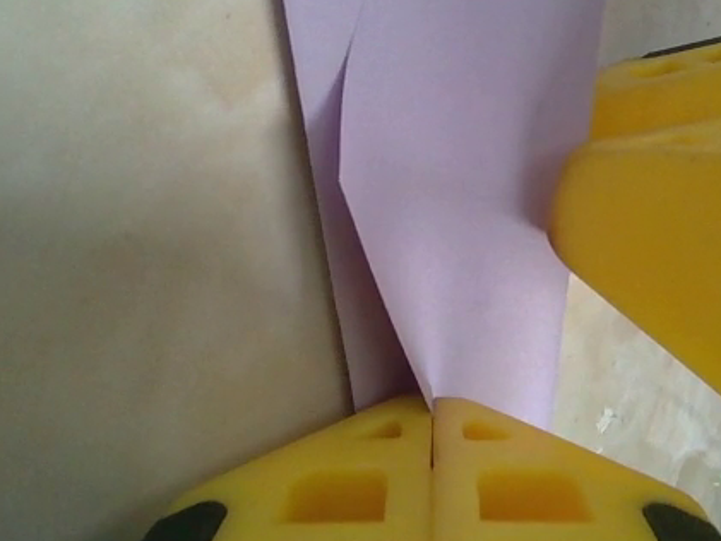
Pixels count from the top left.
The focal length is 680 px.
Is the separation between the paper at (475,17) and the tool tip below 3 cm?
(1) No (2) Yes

1

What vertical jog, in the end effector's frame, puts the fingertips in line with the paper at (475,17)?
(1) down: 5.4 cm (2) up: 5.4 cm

2

